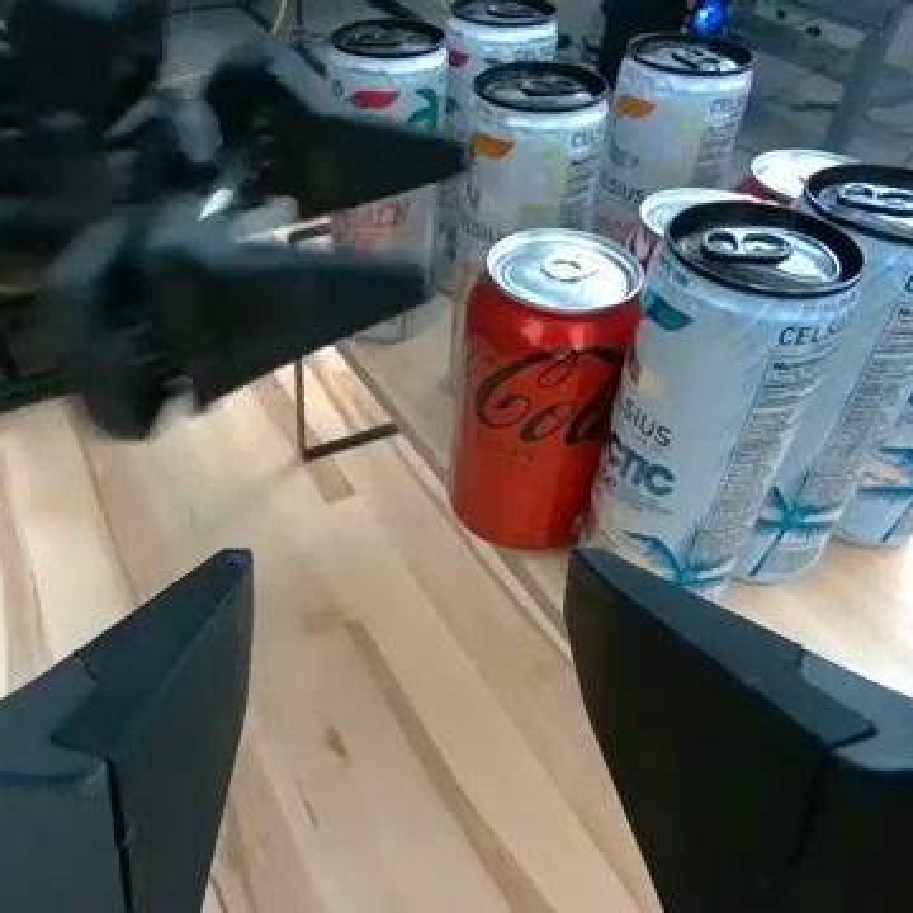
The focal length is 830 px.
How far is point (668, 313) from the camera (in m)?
0.236
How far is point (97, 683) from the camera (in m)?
0.069
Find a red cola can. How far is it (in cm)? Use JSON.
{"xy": [543, 384], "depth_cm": 29.8}
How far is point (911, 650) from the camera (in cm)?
31.4
